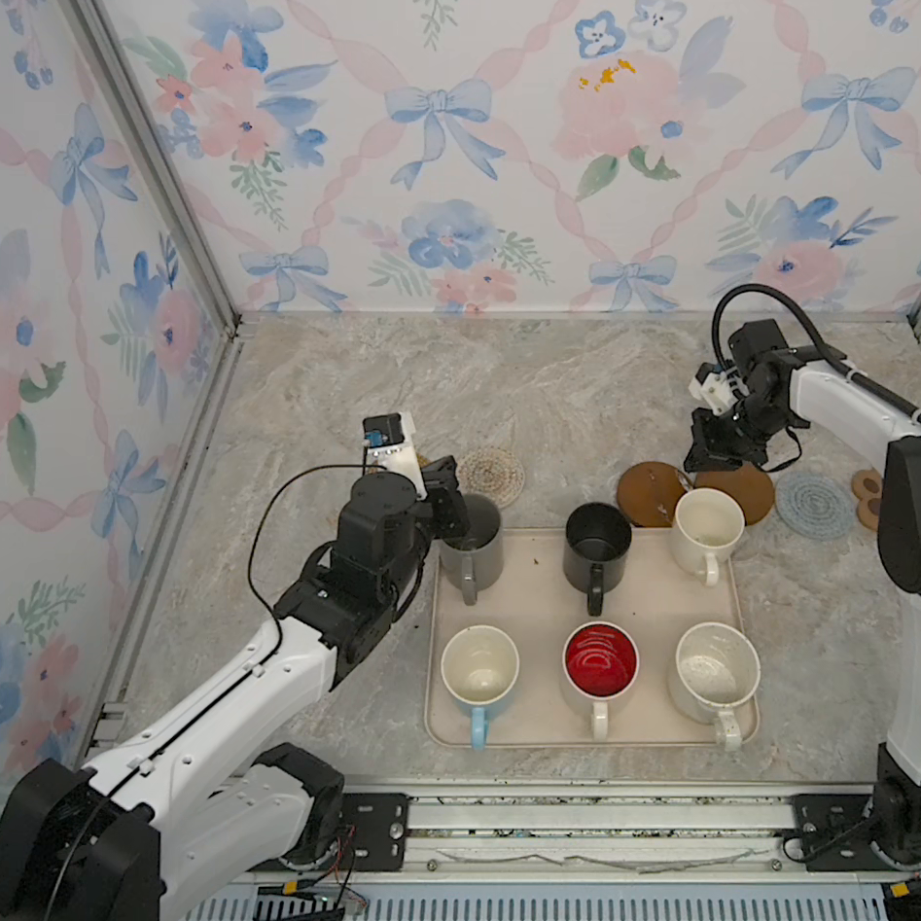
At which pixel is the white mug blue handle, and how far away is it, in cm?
(479, 666), 84.4 cm
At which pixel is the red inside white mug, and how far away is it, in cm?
(601, 658), 85.4 cm
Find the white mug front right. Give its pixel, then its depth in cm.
(716, 666), 85.3 cm
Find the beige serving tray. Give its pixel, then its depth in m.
(657, 600), 0.918 m
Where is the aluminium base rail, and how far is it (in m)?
(513, 863), 0.744 m
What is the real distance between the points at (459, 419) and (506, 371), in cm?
11.9
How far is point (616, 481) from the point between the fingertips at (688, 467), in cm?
10.2
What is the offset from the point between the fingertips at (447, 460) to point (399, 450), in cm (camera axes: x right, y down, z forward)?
-3.6, -2.0, -10.8
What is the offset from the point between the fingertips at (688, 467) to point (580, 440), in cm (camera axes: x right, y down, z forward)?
-14.4, -3.3, 7.3
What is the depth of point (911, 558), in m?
0.577
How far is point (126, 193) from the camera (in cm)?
97.9
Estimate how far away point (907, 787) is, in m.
0.658
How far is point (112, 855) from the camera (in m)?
0.400
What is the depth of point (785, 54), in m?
0.927
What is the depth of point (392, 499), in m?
0.625
